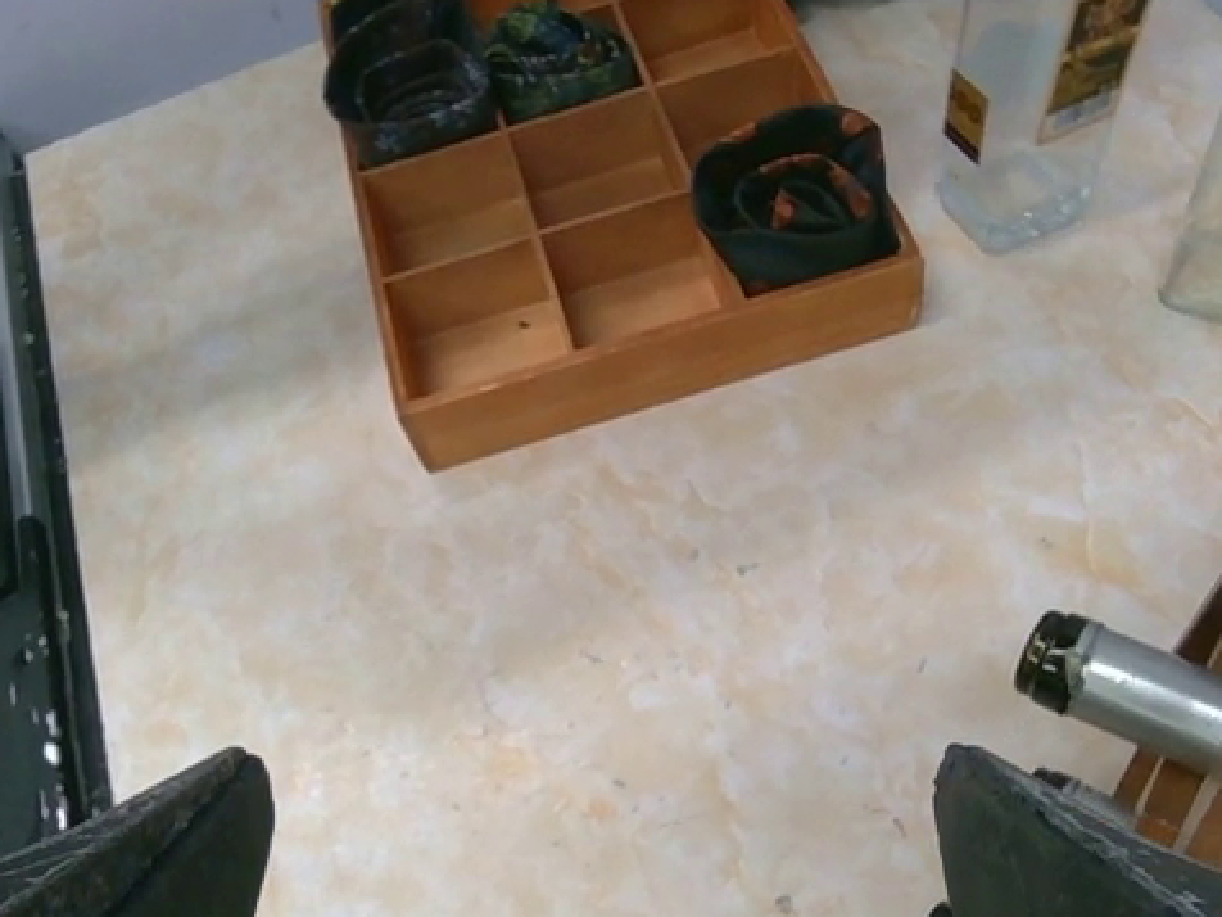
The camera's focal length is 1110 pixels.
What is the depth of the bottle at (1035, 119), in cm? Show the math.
Physical size ~ 7.4 cm
Opposite edges: (949, 105), (1106, 131)
Size in pixels = sqrt((1106 - 949)**2 + (131 - 105)**2) = 159 px
Distance from the camera = focal length * physical size / size in pixels = 1110 * 7.4 / 159 = 51.7 cm
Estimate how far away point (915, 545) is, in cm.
50.7
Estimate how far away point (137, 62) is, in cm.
77.5
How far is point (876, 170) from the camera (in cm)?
52.0
